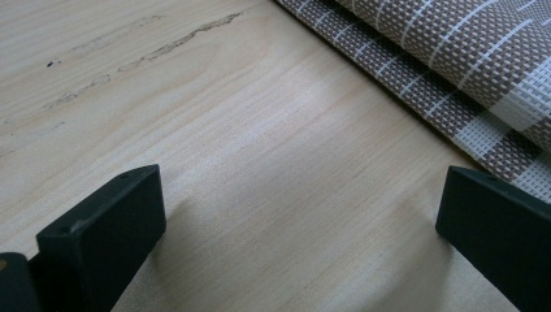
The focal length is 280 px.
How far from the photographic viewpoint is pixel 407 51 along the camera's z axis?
0.376ft

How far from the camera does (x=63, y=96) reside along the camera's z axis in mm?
121

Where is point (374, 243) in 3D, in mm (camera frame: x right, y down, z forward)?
(33, 29, 94)

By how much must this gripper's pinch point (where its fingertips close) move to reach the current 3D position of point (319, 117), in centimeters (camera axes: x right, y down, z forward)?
(0.8, -2.3, 0.3)

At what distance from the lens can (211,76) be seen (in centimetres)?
12.6

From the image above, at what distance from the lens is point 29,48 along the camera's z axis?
134mm

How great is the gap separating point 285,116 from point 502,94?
0.240 feet

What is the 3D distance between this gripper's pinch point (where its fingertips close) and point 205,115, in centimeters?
4.6

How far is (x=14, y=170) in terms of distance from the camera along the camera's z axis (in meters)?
0.106

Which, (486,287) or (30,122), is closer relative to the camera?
(486,287)

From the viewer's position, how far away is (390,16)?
0.103 metres

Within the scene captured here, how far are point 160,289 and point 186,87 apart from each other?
0.080 meters

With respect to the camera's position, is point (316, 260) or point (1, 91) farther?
point (1, 91)

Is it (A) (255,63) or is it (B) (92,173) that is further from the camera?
(A) (255,63)

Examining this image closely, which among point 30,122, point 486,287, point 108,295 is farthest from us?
point 30,122

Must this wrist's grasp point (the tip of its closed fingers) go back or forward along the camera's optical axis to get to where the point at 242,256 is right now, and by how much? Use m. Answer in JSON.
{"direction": "back", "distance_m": 0.021}

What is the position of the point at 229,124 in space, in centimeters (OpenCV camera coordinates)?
(-1.9, -1.3, 11.5)

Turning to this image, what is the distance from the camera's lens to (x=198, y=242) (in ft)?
0.311

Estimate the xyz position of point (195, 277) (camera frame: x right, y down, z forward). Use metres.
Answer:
(-0.026, 0.039, 0.090)

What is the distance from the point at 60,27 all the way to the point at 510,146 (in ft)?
0.667

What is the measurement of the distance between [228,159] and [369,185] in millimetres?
54

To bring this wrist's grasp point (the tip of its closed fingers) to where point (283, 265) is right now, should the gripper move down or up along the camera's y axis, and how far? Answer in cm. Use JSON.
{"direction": "down", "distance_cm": 2.8}

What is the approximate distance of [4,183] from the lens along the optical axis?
0.104 meters

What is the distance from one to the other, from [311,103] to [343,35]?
0.035 meters

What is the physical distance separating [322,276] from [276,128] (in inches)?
2.25

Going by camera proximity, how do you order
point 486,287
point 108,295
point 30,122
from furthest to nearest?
point 30,122 > point 486,287 > point 108,295

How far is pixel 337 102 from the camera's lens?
0.120m
